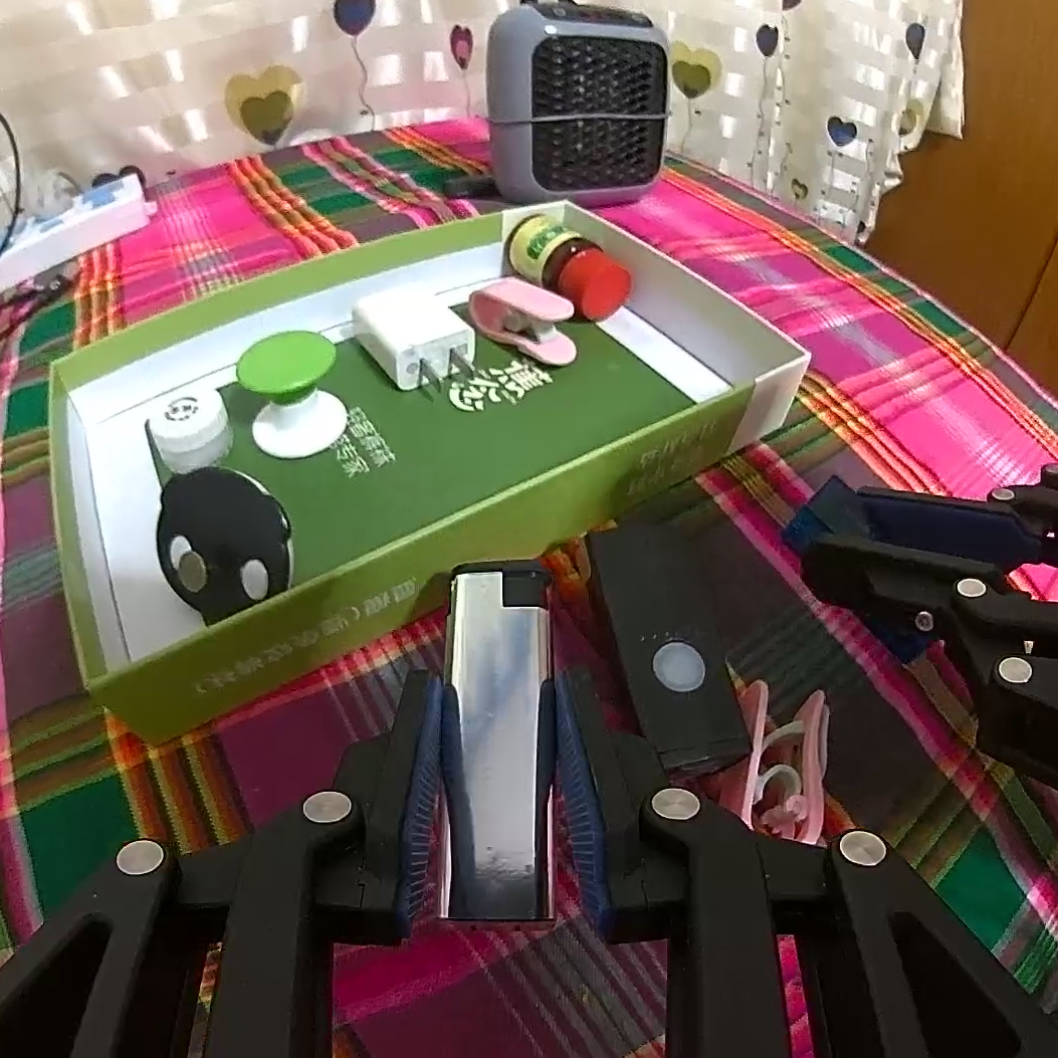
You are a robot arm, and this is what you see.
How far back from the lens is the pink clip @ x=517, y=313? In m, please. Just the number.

0.231

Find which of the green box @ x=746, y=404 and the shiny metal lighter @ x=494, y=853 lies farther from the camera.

green box

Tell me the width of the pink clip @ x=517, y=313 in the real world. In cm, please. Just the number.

2.5

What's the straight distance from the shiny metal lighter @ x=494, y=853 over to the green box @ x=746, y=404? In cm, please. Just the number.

15.4

